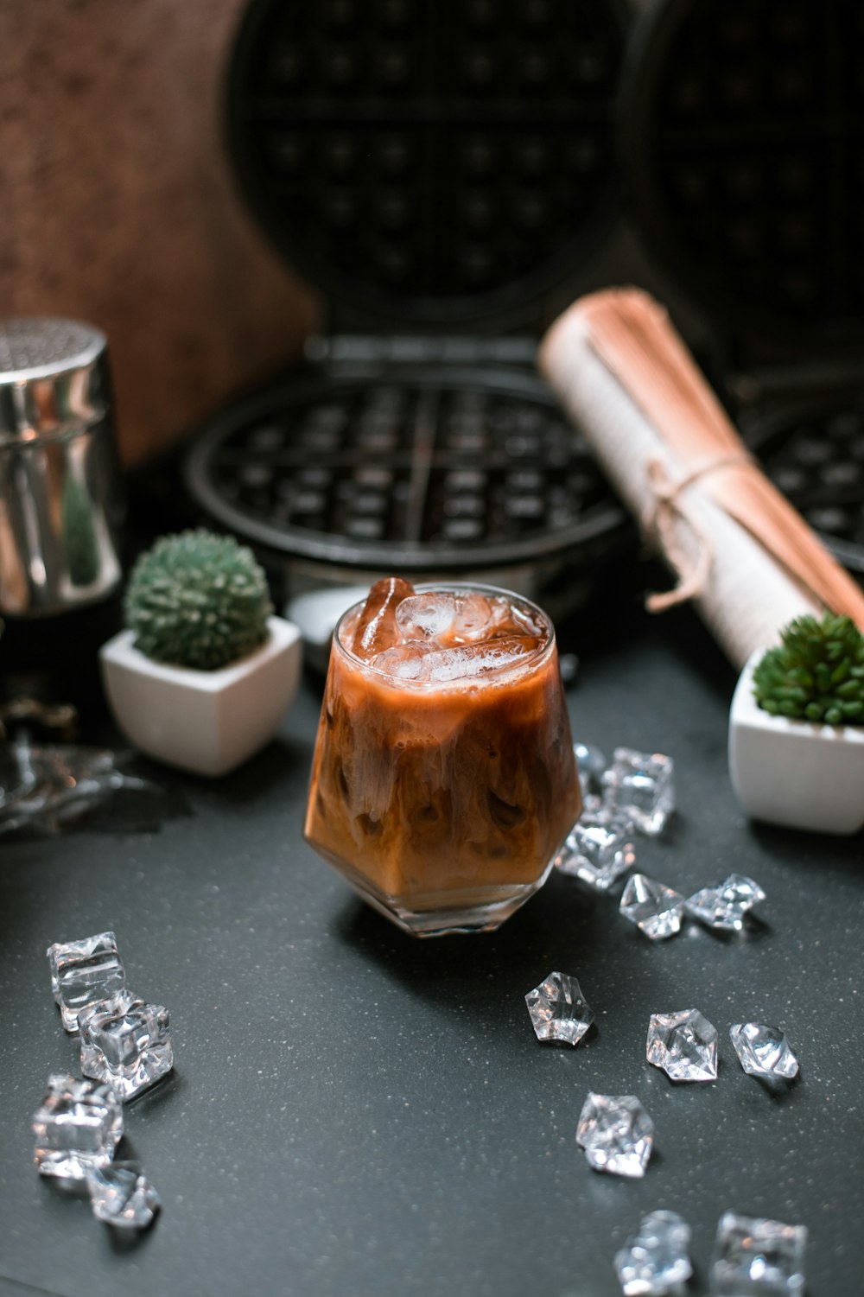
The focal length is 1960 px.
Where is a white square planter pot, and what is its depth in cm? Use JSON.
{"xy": [202, 701], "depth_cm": 66.1}
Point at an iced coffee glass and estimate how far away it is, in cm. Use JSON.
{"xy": [442, 756], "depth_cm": 57.1}
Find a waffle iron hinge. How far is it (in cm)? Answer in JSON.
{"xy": [418, 349], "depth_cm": 93.1}
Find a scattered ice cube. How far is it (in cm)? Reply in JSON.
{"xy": [75, 1128], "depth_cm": 53.9}
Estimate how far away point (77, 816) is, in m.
0.671
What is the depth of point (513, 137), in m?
0.854
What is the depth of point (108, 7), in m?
0.800
